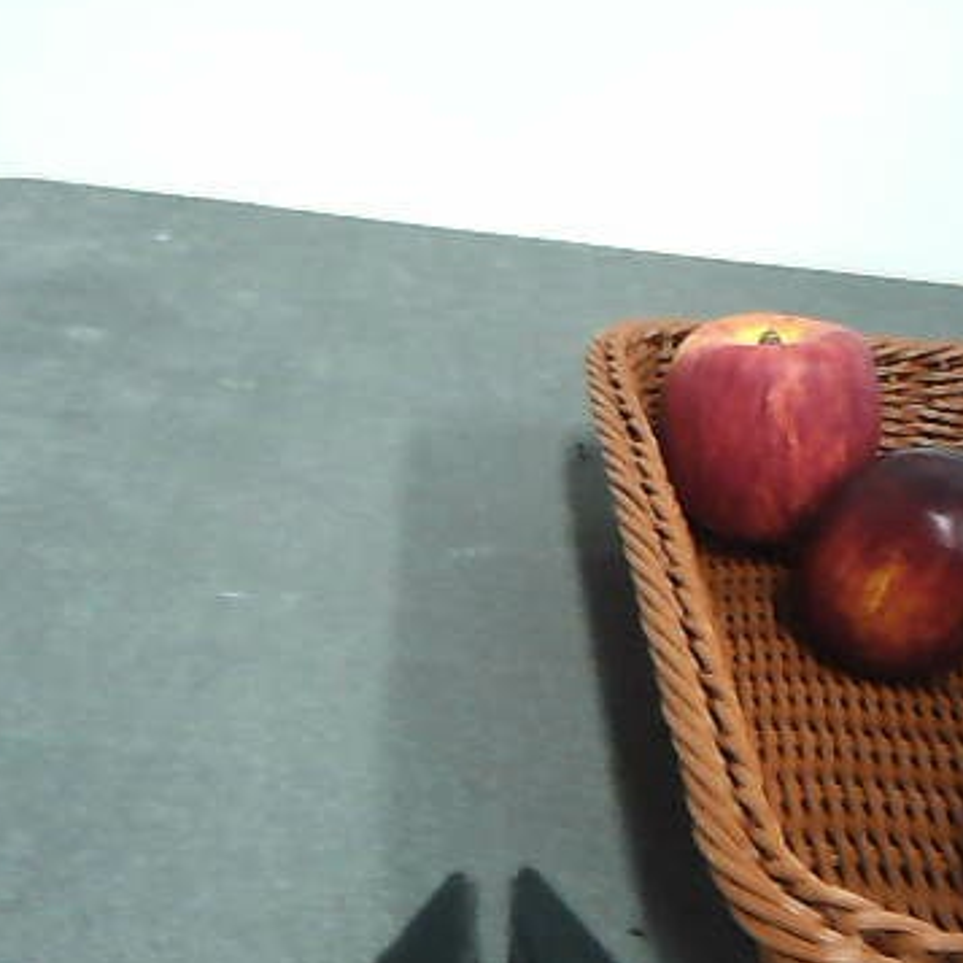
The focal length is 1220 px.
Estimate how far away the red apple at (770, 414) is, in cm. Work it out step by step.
Real size ≈ 7.4 cm
Edges: (770, 314), (770, 546)
Size in the image = 546 - 314 = 232 px
Distance = focal length · real size / size in the image = 1220 · 7.4 / 232 = 38.9 cm
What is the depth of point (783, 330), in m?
0.383
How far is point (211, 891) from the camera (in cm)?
26.7
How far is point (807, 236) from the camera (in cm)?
71.2
